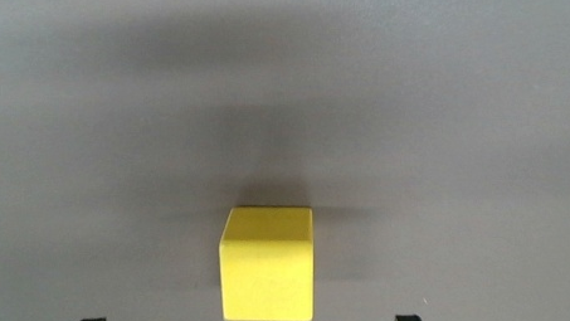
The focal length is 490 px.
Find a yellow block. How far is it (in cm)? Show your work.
Pixel: (268, 241)
Edges: (220, 264), (312, 264)
Size in pixels = 312 - 220 = 92 px
Real size: about 4.9 cm
Depth = focal length * real size / size in pixels = 490 * 4.9 / 92 = 26.1 cm
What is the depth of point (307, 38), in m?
0.272
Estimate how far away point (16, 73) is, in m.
0.285
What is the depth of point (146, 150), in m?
0.295
